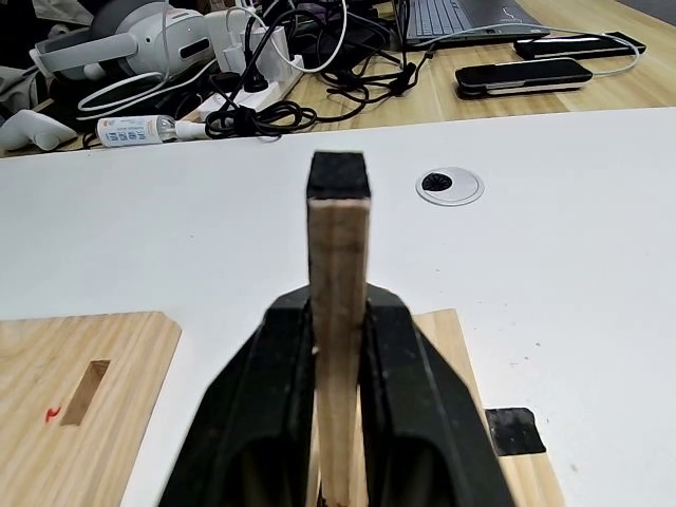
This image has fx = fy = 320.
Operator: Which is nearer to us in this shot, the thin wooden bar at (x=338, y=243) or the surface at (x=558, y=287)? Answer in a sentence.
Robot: Comparing how far the thin wooden bar at (x=338, y=243) and the surface at (x=558, y=287) are from the camera, the nearer is the thin wooden bar at (x=338, y=243).
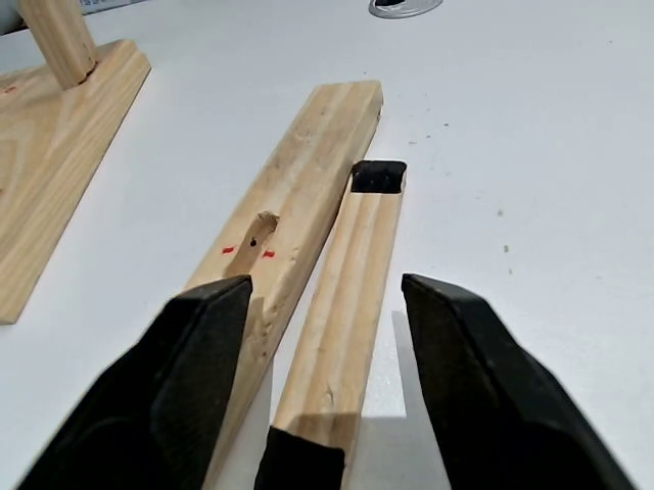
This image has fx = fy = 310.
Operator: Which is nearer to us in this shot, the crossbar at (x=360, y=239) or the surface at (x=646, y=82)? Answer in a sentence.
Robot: Comparing how far the crossbar at (x=360, y=239) and the surface at (x=646, y=82) are from the camera, the nearer is the crossbar at (x=360, y=239).
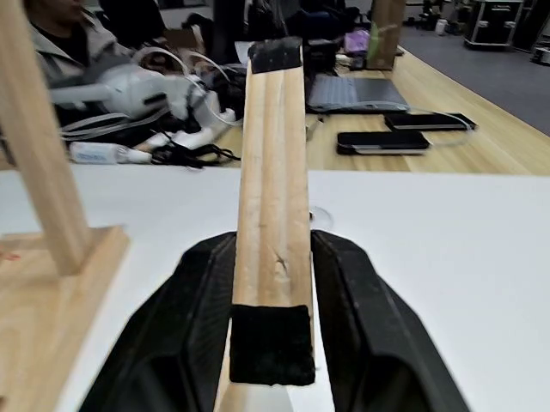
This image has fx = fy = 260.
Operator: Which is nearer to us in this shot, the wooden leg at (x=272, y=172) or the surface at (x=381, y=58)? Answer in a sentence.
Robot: Comparing how far the wooden leg at (x=272, y=172) and the surface at (x=381, y=58) are from the camera, the nearer is the wooden leg at (x=272, y=172).
